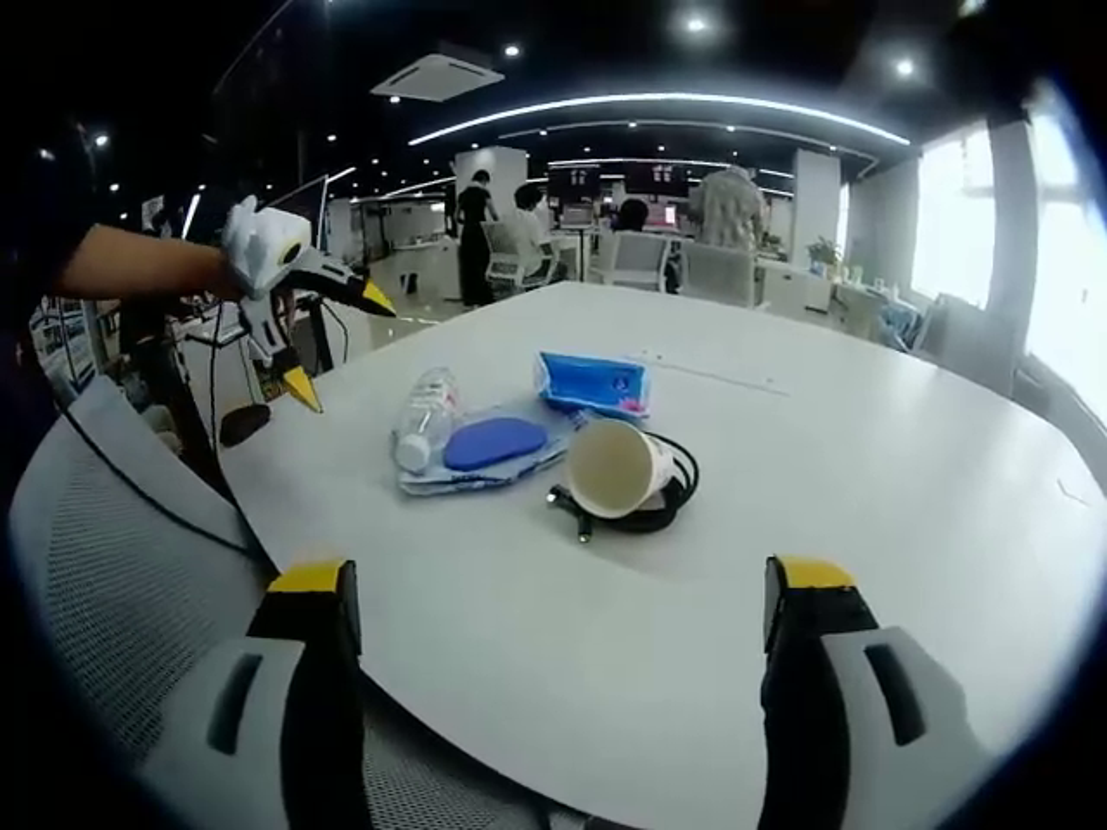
Determine whether the paper cup is wider than 10 cm. Yes or no?
No
